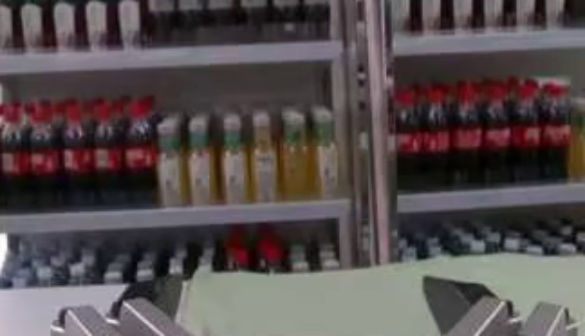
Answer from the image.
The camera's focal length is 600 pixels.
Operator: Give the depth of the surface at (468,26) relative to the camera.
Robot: 1386 millimetres.
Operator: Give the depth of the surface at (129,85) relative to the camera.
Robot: 1617 millimetres.
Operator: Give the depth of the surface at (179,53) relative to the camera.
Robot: 1288 millimetres.
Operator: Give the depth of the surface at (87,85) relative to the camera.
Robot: 1610 millimetres.
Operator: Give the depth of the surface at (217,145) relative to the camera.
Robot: 1369 millimetres.
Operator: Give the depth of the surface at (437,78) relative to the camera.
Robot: 1675 millimetres.
